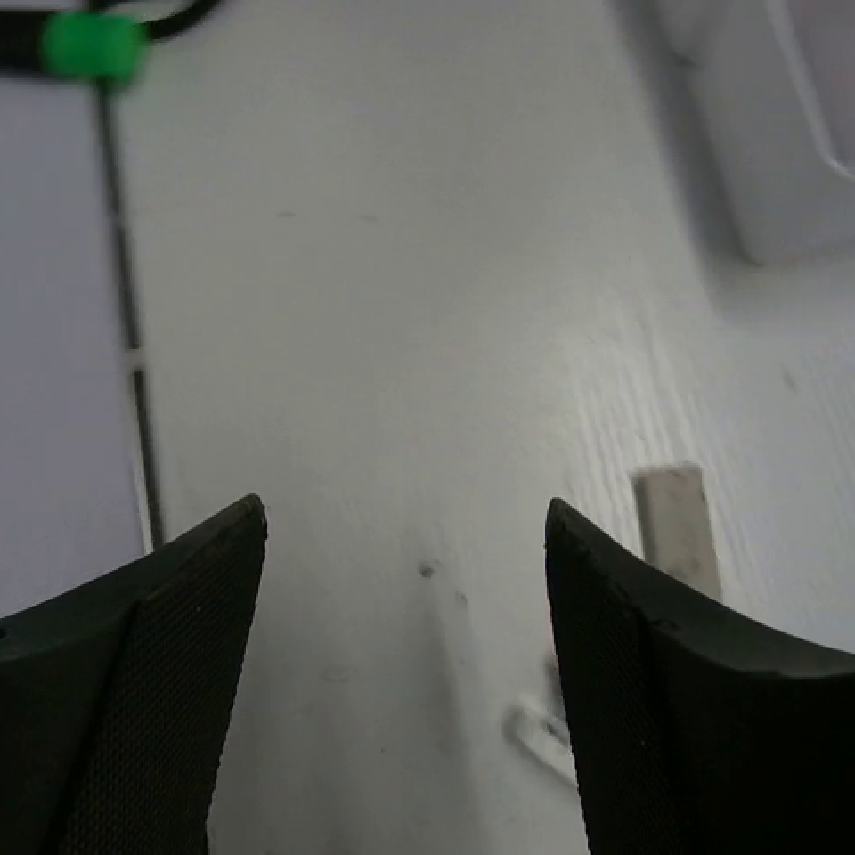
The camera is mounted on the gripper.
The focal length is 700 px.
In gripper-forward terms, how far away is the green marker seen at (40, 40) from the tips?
22.9 cm

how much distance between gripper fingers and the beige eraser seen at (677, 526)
14.0 cm

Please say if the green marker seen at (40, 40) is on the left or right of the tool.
Left

